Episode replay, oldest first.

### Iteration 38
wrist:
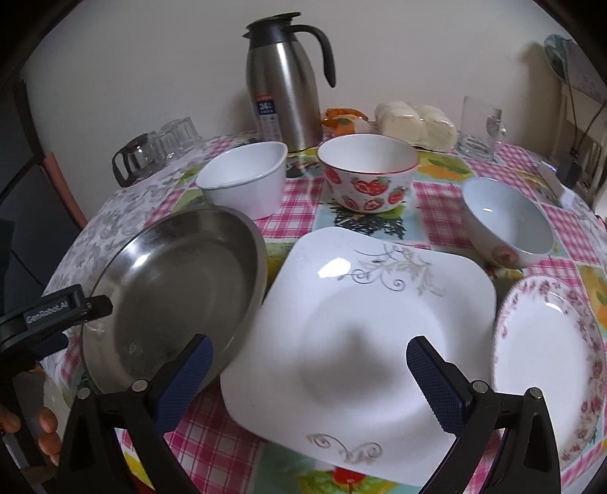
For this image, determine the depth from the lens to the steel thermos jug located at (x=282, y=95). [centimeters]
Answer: 31.2
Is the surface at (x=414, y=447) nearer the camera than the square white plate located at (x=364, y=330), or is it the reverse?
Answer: surface at (x=414, y=447)
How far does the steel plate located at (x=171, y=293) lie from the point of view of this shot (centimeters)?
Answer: 22.0
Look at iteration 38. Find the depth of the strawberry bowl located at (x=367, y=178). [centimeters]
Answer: 19.8

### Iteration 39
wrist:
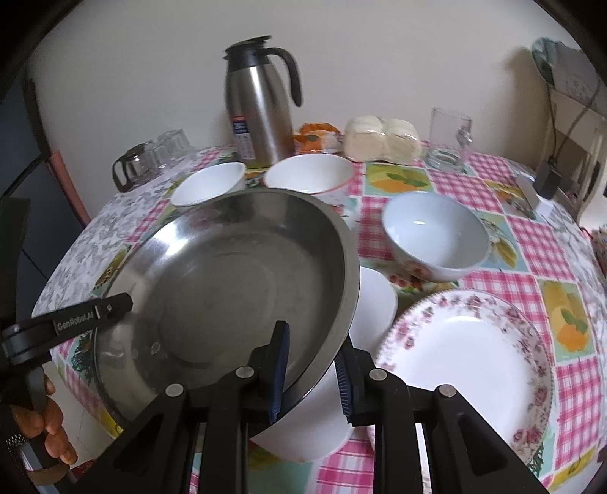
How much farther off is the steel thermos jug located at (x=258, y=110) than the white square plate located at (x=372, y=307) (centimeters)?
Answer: 17.0

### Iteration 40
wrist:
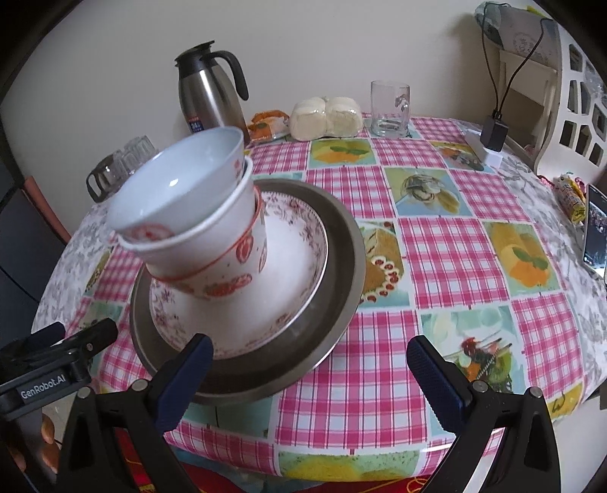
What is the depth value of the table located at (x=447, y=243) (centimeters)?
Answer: 24.3
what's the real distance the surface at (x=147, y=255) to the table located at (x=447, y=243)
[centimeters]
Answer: 29.6
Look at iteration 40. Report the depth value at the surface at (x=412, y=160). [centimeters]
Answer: 34.8
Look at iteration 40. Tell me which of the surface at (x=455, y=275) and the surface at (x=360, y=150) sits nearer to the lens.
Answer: surface at (x=455, y=275)
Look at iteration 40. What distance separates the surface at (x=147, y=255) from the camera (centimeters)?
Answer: 12.1
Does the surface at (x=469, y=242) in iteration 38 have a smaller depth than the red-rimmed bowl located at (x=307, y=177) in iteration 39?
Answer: yes
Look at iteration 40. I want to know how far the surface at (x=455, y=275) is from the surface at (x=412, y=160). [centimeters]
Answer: 23.7
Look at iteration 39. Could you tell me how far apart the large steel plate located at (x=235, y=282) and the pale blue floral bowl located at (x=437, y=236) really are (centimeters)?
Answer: 21.7
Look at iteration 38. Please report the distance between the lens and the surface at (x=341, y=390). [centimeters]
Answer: 13.9
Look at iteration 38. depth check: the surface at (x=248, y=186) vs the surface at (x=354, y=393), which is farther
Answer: surface at (x=248, y=186)
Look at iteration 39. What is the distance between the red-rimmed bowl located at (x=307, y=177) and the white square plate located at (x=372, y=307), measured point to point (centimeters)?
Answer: 22.0
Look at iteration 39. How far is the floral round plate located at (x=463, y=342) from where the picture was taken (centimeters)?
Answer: 16.6
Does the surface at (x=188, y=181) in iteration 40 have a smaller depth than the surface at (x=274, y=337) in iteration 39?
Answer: no
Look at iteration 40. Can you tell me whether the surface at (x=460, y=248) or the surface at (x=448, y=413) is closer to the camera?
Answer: surface at (x=448, y=413)
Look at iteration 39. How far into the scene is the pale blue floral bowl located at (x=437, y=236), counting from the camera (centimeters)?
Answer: 23.5
